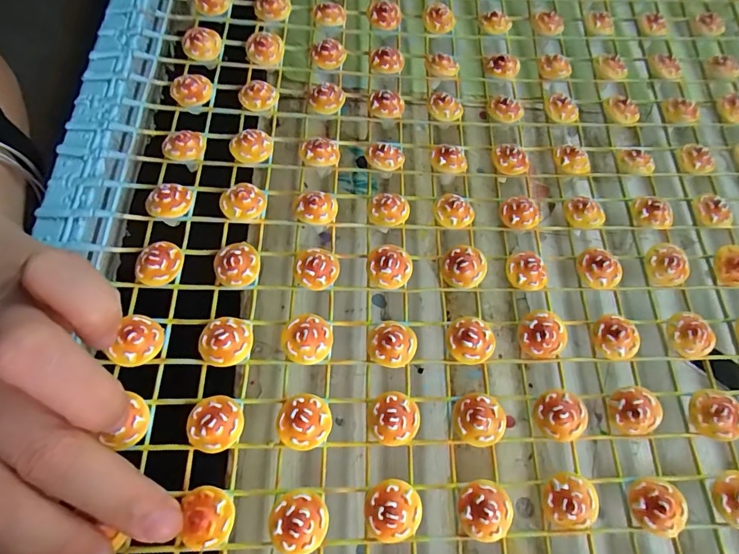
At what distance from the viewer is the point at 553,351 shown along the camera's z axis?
0.179 metres

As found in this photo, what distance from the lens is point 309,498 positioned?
0.152m

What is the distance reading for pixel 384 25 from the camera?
0.245 m

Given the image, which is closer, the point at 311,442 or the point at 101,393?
the point at 101,393

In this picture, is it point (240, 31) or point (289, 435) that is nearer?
point (289, 435)

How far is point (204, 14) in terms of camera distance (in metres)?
0.241

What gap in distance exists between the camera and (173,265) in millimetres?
181

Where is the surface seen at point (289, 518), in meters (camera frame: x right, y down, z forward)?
(-0.027, 0.082, 0.146)

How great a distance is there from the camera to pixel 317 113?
0.222 metres

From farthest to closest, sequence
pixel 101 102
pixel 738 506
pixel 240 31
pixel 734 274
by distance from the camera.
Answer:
pixel 240 31
pixel 101 102
pixel 734 274
pixel 738 506

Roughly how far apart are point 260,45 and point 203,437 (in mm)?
195

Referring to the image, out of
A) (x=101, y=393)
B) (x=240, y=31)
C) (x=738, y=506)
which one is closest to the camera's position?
(x=101, y=393)

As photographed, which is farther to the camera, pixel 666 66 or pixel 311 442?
pixel 666 66

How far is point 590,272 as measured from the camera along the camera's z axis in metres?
0.190

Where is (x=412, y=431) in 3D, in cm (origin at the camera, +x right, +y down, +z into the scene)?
(1.7, 5.9, 16.2)

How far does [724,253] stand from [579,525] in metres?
0.141

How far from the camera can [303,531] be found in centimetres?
14.5

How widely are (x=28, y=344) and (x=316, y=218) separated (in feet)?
0.367

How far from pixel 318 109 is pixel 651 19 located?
0.207 m

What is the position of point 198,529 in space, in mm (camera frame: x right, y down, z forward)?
(-56, 84, 144)

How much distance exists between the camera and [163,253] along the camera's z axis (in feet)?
0.595

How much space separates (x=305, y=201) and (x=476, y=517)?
5.66 inches

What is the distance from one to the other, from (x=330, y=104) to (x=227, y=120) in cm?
5.5
